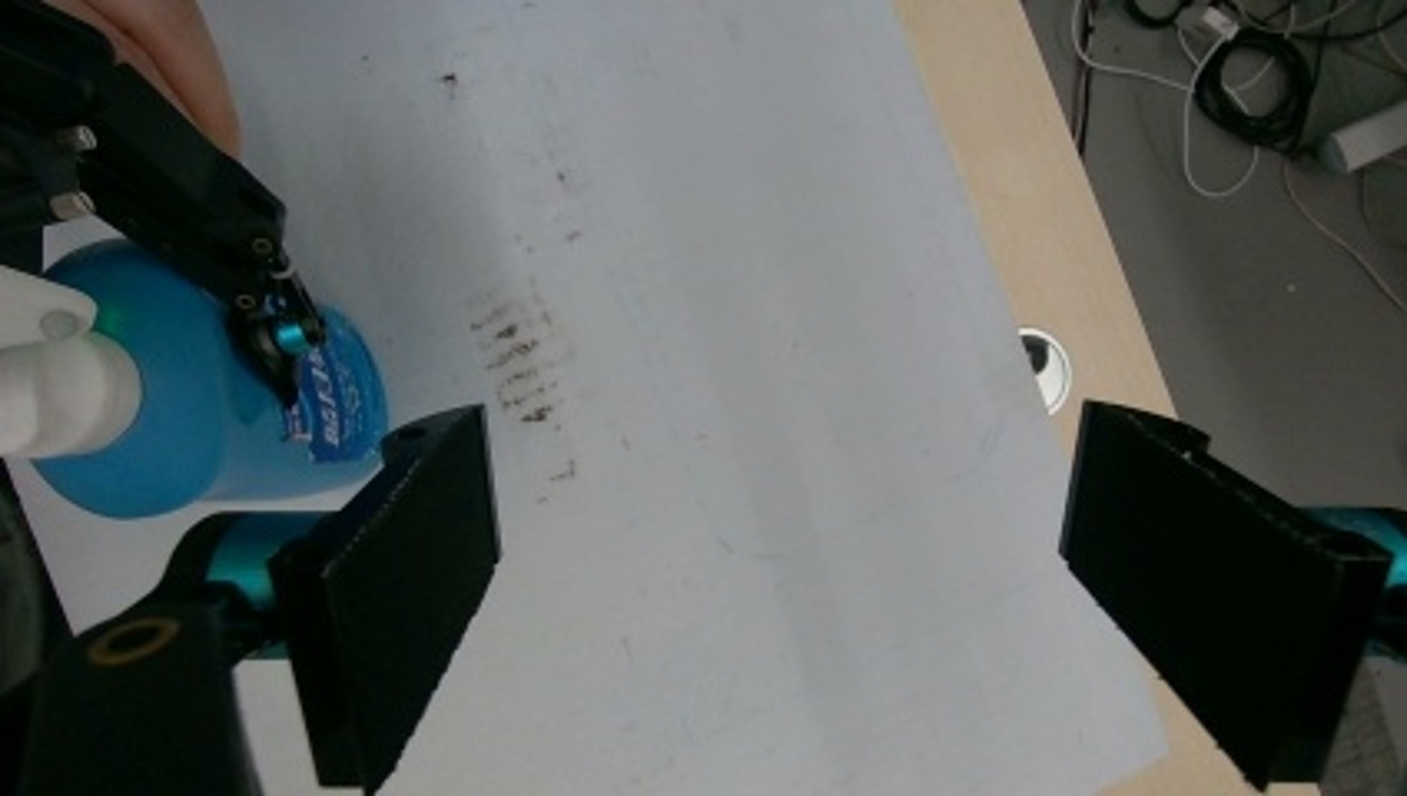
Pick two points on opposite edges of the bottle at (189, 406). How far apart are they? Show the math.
True size ≈ 6.2 cm
Edges: (155, 511), (221, 309)
Size in the image = √((221 - 155)² + (511 - 309)²) = 213 px
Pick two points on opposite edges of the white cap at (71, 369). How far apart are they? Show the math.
True size ≈ 4.0 cm
Edges: (71, 290), (71, 452)
Size in the image = 452 - 290 = 162 px
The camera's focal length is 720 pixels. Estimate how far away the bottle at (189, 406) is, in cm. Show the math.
Distance from the camera = focal length × true size / size in the image = 720 × 6.2 / 213 = 21.0 cm
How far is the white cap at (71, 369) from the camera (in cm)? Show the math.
Distance from the camera = focal length × true size / size in the image = 720 × 4.0 / 162 = 17.8 cm
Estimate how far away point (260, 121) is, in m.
0.361
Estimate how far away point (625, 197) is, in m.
0.384
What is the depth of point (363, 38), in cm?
36.9
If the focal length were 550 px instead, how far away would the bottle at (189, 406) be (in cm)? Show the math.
Distance from the camera = focal length × true size / size in the image = 550 × 6.2 / 213 = 16.0 cm
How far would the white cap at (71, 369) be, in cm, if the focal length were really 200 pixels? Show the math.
Distance from the camera = focal length × true size / size in the image = 200 × 4.0 / 162 = 4.9 cm
